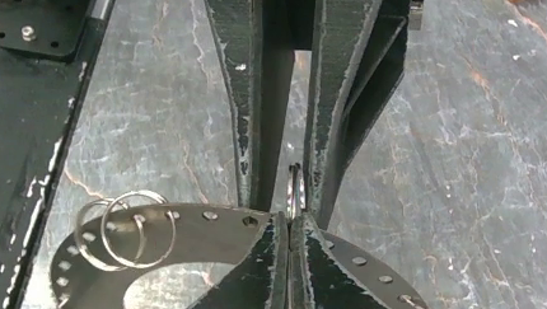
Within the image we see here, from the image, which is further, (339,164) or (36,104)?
(36,104)

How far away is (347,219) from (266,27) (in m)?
0.273

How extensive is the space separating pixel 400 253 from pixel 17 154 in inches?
11.09

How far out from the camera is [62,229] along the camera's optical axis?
1.217ft

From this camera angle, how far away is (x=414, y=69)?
0.495 meters

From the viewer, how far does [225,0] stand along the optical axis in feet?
0.488

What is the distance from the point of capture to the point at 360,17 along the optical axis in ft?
0.465

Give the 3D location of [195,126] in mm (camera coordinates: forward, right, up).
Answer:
(428, -60, 21)

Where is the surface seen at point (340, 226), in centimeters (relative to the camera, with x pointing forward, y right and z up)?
(40.3, 5.0, -5.3)

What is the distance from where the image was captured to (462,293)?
1.282ft

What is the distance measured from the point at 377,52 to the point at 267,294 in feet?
0.334

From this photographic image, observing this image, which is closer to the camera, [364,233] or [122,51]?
[364,233]

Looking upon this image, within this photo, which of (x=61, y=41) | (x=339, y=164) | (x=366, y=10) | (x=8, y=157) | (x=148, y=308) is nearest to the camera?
(x=366, y=10)

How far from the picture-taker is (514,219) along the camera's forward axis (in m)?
0.430

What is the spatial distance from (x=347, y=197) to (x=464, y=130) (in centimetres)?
13.2

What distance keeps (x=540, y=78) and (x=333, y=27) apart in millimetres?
445

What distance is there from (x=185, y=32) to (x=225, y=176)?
0.465 ft

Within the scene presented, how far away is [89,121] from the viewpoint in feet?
1.362

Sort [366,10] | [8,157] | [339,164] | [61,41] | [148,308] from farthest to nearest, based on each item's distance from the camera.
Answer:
[61,41]
[8,157]
[148,308]
[339,164]
[366,10]

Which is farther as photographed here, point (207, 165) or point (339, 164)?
point (207, 165)

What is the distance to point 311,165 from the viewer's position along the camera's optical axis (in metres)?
0.154

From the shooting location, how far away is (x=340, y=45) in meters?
0.144

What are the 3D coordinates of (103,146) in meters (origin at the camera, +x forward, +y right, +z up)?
(0.406, -0.123, 0.005)
